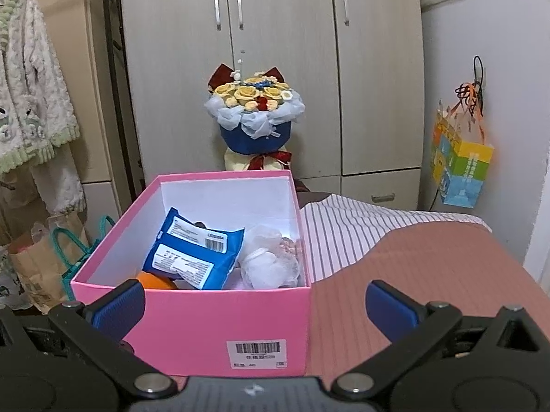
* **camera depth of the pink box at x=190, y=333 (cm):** 27.4
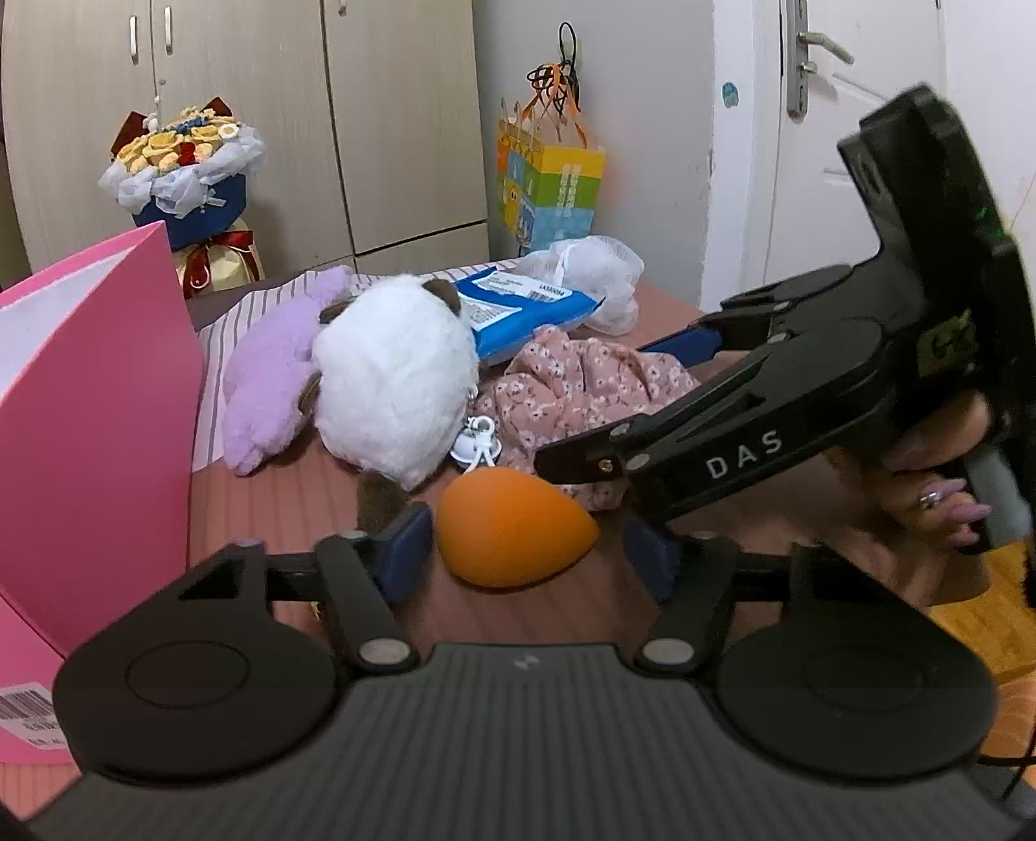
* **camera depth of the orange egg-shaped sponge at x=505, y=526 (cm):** 14.2
